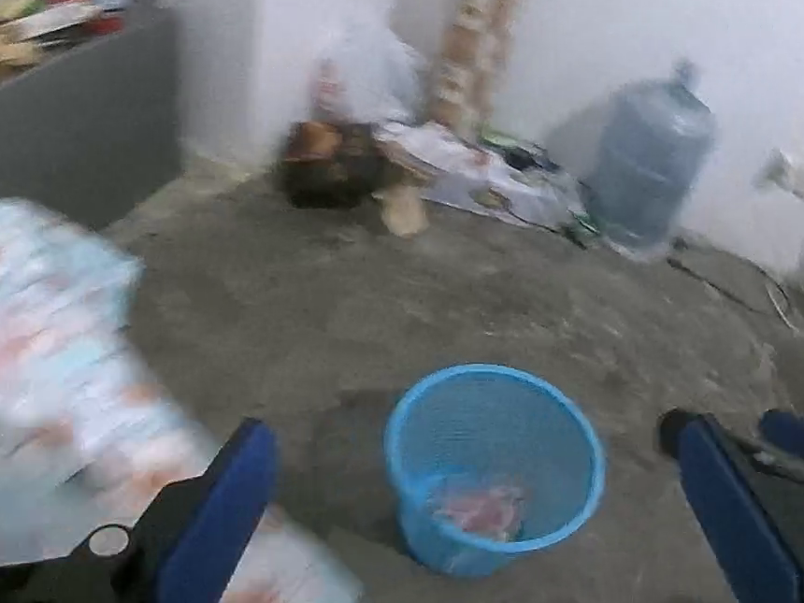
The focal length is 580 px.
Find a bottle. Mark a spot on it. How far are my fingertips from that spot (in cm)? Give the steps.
Where the fingertips would meet: at (478, 426), depth ≈ 13.1 cm
Bottle: at (661, 133), depth ≈ 122.4 cm
Ahead = object depth − fingertip depth = 122.4 − 13.1 = 109.3 cm
Right of the fingertips ≈ 40.9 cm
Down from the fingertips ≈ -35.6 cm
Straight-line distance = √(ahead² + right² + down²) = √(109.3² + 40.9² + (-35.6)²) = 122.0 cm
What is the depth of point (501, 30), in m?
1.303
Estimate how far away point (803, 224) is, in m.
1.393
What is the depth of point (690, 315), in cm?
127.3
